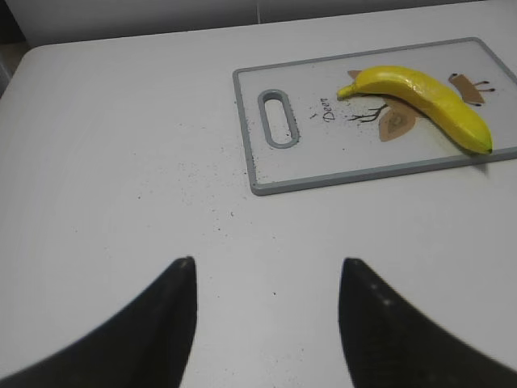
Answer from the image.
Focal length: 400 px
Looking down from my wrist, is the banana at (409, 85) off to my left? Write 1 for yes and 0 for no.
0
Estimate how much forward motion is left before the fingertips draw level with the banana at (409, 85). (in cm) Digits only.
38.2
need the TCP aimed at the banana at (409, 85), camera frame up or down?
up
